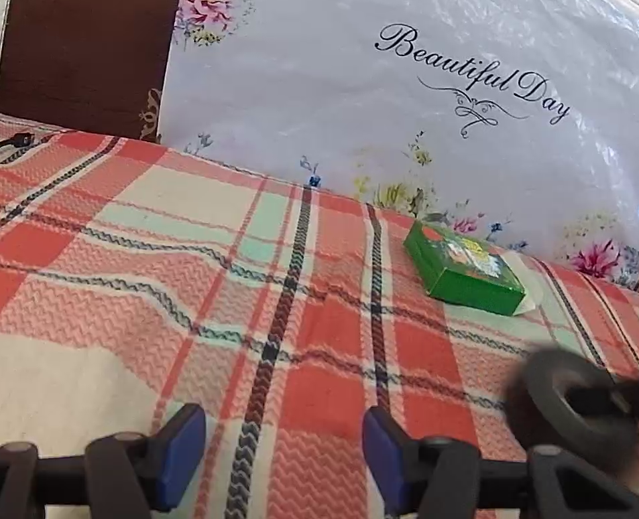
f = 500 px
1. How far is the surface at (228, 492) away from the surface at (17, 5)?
about 17.0 inches
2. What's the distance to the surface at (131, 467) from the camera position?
about 3.2 inches
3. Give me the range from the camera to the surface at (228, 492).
about 5.2 inches
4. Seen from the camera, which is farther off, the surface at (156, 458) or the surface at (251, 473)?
the surface at (251, 473)
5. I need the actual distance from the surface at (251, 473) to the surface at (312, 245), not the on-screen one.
about 6.4 inches
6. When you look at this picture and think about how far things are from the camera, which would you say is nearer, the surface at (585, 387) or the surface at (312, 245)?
the surface at (585, 387)
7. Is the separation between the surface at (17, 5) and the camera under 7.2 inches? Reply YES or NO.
NO
